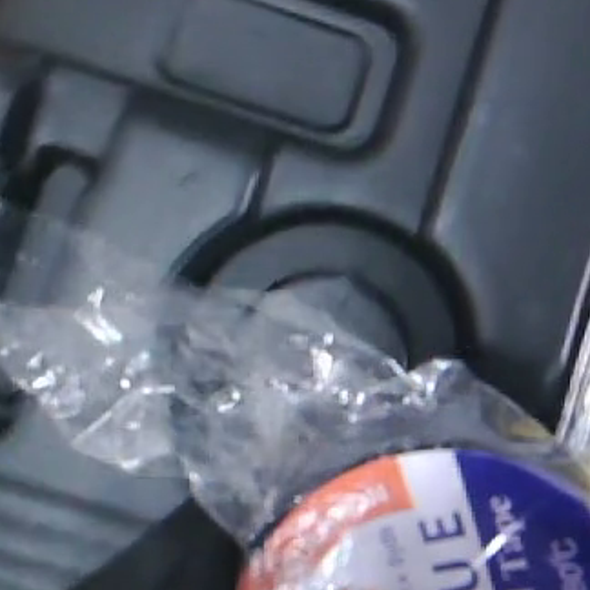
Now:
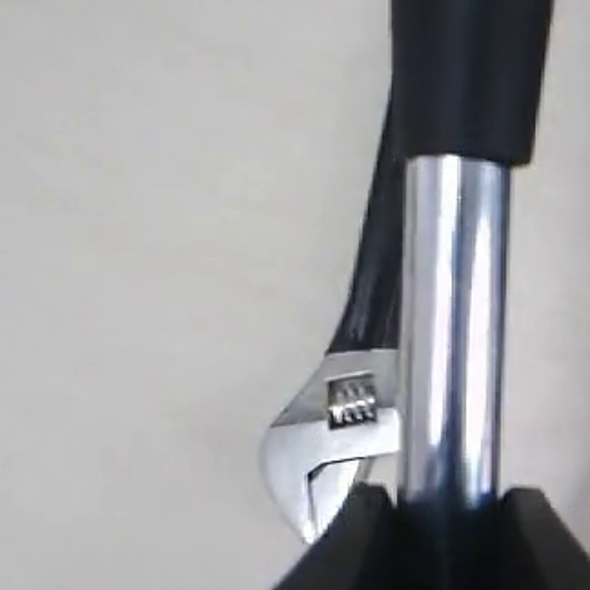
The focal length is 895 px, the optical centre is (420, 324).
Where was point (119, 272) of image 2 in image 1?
out of view
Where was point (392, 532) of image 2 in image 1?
on the gripper
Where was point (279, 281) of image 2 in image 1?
out of view
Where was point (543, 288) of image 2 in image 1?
out of view
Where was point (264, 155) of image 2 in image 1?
out of view
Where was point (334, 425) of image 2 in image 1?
out of view
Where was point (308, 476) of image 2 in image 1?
out of view
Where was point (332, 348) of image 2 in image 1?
out of view
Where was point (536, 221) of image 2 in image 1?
out of view
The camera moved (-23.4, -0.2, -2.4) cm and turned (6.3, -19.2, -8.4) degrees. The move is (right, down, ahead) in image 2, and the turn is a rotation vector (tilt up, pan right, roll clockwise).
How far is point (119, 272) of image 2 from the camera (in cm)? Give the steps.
Same point in image 1: out of view, so can't triangulate
Estimated depth ≈ 31.3 cm
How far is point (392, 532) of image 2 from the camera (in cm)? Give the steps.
Same point in image 1: it moves with the camera, so can't triangulate
Estimated depth ≈ 10.6 cm
